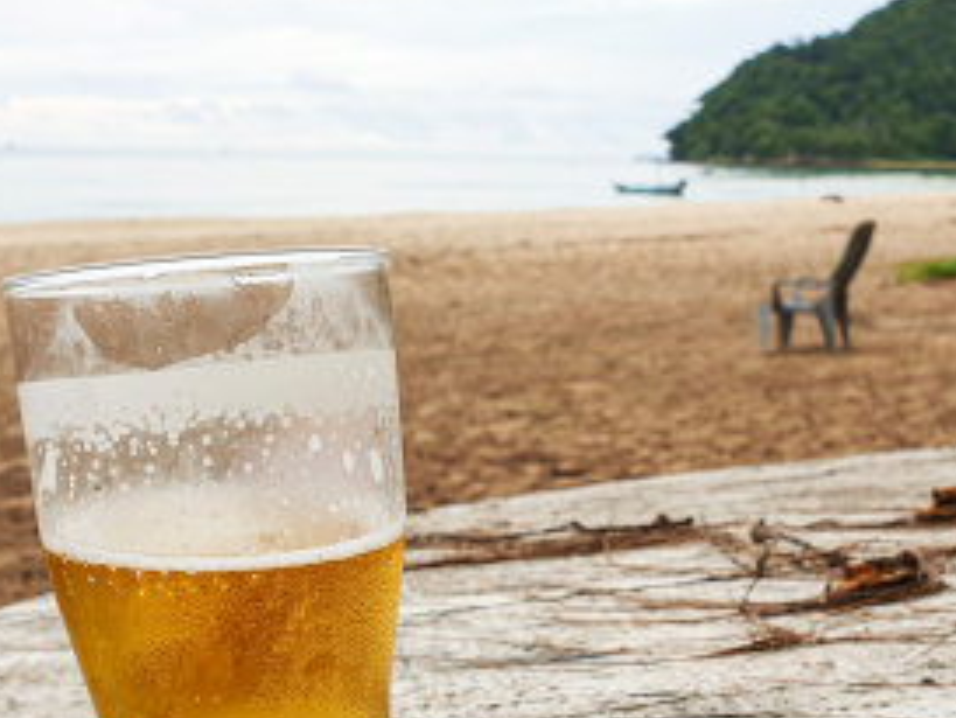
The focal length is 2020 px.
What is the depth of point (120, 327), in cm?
38.9
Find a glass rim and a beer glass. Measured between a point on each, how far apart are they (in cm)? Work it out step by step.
Glass rim: at (194, 271), depth ~ 38.6 cm
Beer glass: at (229, 607), depth ~ 38.7 cm
Difference in the image plane ~ 6.5 cm
Depth difference = 38.7 - 38.6 = 0.1 cm
Straight-line distance = sqrt(difference in the image plane**2 + depth difference**2) = sqrt(6.5**2 + 0.1**2) = 6.5 cm
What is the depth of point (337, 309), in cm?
40.0
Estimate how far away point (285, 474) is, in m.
0.400
